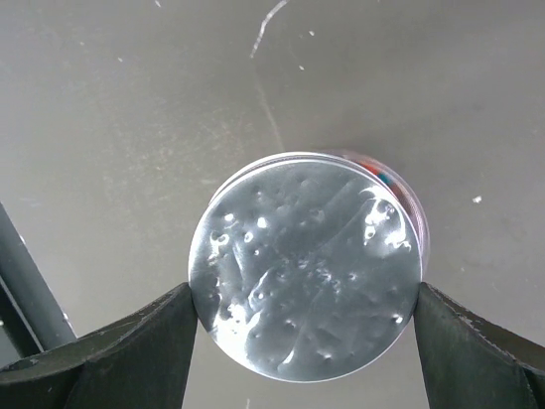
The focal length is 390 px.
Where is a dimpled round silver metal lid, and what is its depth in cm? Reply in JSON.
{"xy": [305, 263], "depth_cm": 13.6}
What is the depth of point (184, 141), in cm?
24.9
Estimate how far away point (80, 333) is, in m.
0.27
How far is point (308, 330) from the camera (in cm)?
14.2
